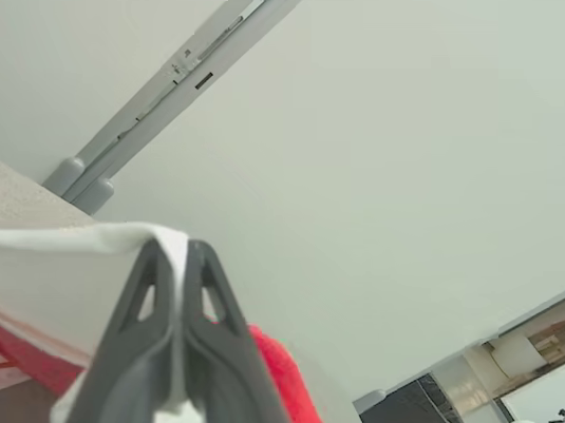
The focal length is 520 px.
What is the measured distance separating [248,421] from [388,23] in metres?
0.881

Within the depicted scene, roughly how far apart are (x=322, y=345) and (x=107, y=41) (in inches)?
35.23

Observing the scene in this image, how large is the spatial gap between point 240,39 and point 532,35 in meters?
0.491

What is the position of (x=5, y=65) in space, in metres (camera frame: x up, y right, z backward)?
(0.223, -0.409, -0.712)

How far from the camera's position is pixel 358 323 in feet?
4.276

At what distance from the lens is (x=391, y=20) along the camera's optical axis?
872 mm

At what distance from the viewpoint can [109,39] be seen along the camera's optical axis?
0.741 m

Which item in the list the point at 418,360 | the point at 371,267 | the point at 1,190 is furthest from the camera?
the point at 418,360

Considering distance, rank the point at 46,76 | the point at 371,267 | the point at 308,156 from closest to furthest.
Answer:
the point at 46,76, the point at 308,156, the point at 371,267

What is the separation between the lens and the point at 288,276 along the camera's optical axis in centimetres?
115.4

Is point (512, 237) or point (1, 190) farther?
point (512, 237)

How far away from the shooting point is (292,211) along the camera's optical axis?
1047 millimetres

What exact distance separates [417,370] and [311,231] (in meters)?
0.630

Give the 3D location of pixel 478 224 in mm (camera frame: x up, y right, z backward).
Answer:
(-28, 404, -1205)

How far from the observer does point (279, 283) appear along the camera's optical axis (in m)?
1.160

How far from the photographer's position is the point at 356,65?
2.952 ft

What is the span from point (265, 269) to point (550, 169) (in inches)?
23.45

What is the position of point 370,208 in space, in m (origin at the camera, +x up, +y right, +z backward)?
(0.006, 0.168, -1.093)

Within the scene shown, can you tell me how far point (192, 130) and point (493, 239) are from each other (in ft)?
2.398

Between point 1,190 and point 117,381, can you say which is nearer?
point 117,381

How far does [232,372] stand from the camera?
0.075 m

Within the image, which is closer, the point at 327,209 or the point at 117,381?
the point at 117,381

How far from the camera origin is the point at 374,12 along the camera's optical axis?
0.854m
